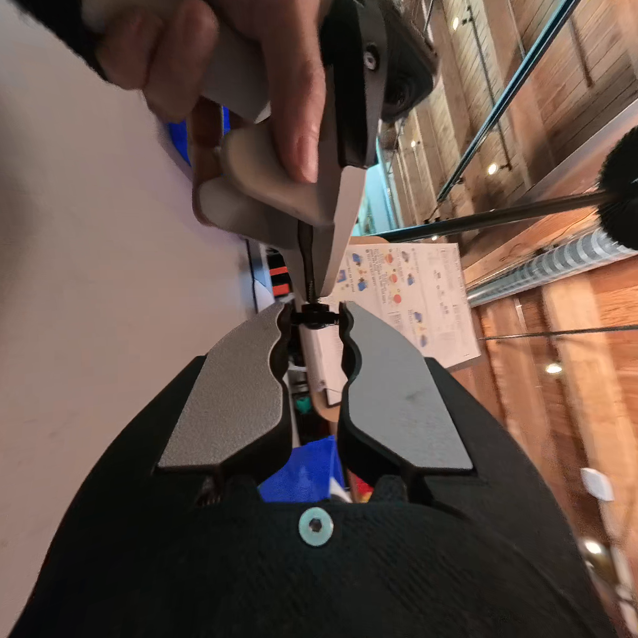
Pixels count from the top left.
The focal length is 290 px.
| the spot at pixel (452, 86) camera range | 184.1 inches |
| less depth (the spot at pixel (34, 51) vs the spot at pixel (148, 30)) | The spot at pixel (148, 30) |
| the spot at pixel (165, 162) distance from lens | 12.2 inches |
| est. distance the spot at pixel (452, 86) to the spot at pixel (148, 30) | 243.3 inches |
| dist the spot at pixel (165, 162) to the spot at pixel (448, 416) | 14.2 inches |
| estimated depth of the spot at pixel (466, 563) | 1.8 inches |
| the spot at pixel (448, 416) z-depth | 2.9 inches |
| the spot at pixel (262, 261) range from camera | 27.5 inches |
